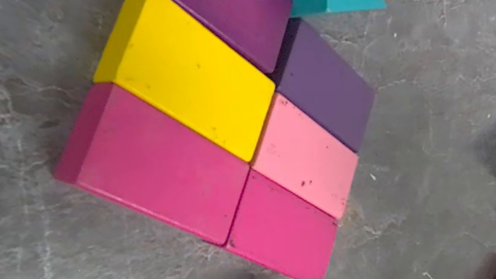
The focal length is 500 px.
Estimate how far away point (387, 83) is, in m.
0.264
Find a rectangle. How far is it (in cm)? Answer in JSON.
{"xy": [186, 71], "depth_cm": 15.7}
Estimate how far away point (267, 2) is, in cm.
18.1
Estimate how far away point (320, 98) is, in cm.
20.5
